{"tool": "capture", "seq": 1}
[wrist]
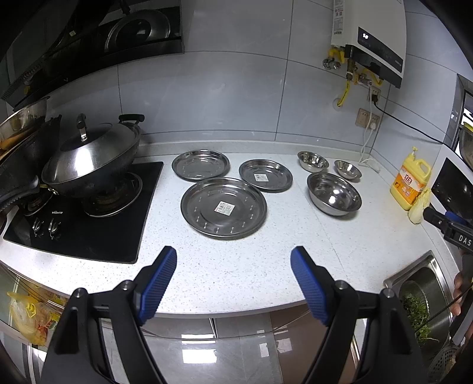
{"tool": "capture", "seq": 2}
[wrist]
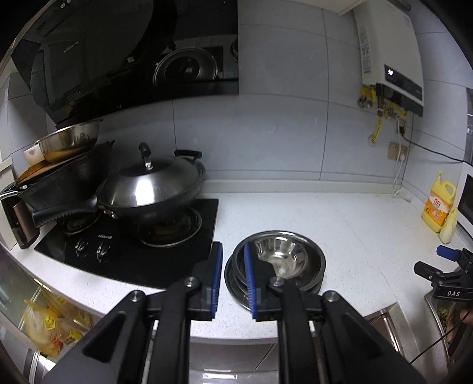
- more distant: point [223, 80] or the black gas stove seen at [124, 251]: point [223, 80]
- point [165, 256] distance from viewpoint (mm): 401
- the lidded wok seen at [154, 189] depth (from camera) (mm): 363
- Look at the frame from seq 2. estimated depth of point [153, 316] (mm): 65
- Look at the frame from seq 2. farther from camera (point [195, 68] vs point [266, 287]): point [195, 68]
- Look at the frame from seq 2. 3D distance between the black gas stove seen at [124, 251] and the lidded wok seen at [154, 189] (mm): 203
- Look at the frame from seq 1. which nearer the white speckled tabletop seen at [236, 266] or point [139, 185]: white speckled tabletop seen at [236, 266]
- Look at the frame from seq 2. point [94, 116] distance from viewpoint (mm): 509
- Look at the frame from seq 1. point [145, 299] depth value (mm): 65
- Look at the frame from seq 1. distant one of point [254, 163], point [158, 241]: point [254, 163]
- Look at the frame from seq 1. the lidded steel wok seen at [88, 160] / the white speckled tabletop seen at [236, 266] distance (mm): 376
